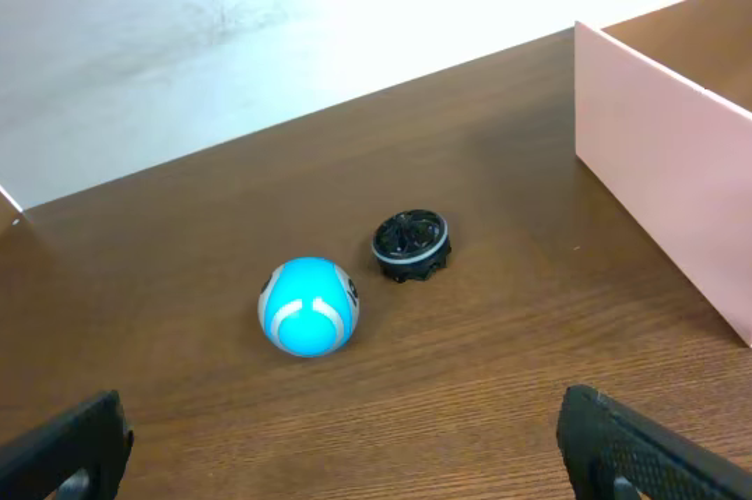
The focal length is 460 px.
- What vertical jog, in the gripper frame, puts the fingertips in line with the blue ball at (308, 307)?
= down 6.6 cm
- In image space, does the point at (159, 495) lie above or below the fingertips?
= below
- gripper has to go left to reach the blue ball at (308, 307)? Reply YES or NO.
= YES
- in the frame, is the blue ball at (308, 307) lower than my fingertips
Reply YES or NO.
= NO
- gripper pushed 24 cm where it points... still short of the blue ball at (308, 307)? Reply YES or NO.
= NO
